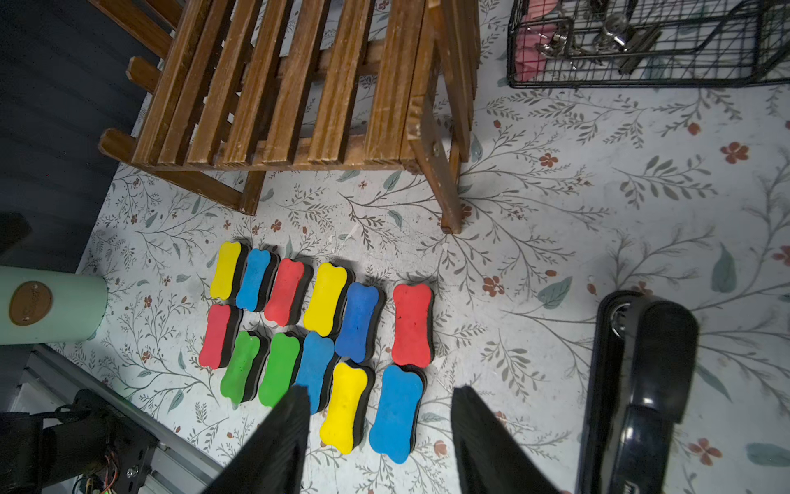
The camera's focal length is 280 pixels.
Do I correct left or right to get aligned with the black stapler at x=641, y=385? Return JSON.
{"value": "right"}
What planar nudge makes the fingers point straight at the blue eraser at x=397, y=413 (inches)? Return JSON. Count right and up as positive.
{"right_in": 1, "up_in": -6}
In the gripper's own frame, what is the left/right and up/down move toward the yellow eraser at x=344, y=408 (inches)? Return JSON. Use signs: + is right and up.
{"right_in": -2, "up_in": -7}
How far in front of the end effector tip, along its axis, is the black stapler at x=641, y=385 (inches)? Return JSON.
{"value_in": 2}
